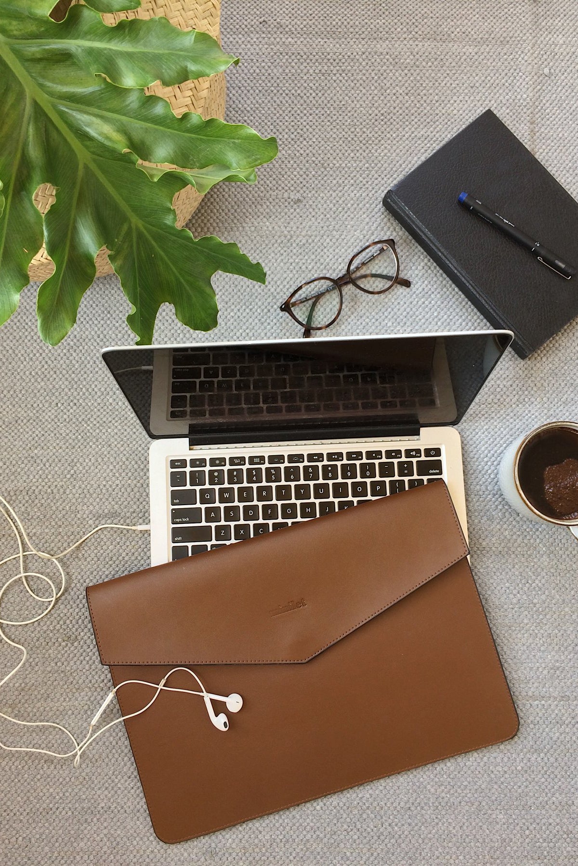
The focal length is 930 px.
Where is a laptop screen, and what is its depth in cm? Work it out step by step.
Location: (304, 383)
Edges: (124, 393), (491, 369)
Apparent size = sqrt((491 - 124)^2 + (393 - 369)^2) = 368 px
Real size: about 32.5 cm
Distance = focal length * real size / apparent size = 930 * 32.5 / 368 = 82.1 cm
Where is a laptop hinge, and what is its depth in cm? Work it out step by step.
Location: (301, 433)
Edges: (189, 437), (418, 429)
Apparent size = sqrt((418 - 189)^2 + (437 - 429)^2) = 229 px
Real size: about 21.9 cm
Distance = focal length * real size / apparent size = 930 * 21.9 / 229 = 88.9 cm
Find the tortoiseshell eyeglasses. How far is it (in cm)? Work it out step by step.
Location: (330, 294)
Edges: (292, 317), (396, 255)
Apparent size = sqrt((396 - 292)^2 + (317 - 255)^2) = 121 px
Real size: about 12.2 cm
Distance = focal length * real size / apparent size = 930 * 12.2 / 121 = 93.8 cm
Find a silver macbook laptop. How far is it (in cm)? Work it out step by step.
Location: (297, 428)
Edges: (151, 455), (481, 386)
Apparent size = sqrt((481 - 151)^2 + (455 - 386)^2) = 337 px
Real size: about 31.8 cm
Distance = focal length * real size / apparent size = 930 * 31.8 / 337 = 87.8 cm
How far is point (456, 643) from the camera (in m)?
0.882
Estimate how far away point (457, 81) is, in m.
0.958
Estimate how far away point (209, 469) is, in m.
0.895
